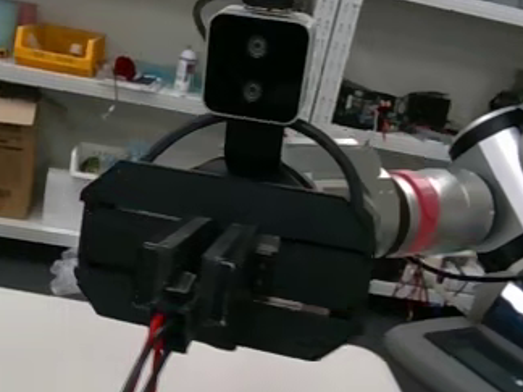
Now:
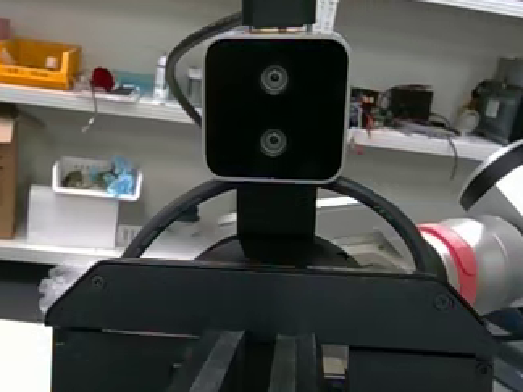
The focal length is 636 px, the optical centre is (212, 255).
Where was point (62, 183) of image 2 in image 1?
[79, 167]
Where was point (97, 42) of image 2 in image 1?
[122, 32]
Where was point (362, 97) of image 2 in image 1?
[379, 101]
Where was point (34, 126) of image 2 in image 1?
[56, 111]
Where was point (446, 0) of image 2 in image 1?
[468, 9]
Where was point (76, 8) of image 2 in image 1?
out of view
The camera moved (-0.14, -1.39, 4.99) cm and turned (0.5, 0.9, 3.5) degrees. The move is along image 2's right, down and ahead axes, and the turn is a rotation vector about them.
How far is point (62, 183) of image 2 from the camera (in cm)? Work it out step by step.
In image 1: (79, 167)
Lens distortion: small
Without the rotation = (79, 167) rotated by (-0.5, -0.9, -3.5) degrees = (64, 181)
Shift in x = 64 - 62 = 2 px, too small to triangulate
Estimated depth: about 262.6 cm
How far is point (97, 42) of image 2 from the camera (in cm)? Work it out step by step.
In image 1: (122, 32)
Lens distortion: small
Without the rotation = (122, 32) rotated by (-0.5, -0.9, -3.5) degrees = (99, 44)
Shift in x = 99 - 97 = 2 px, too small to triangulate
Estimated depth: about 268.4 cm
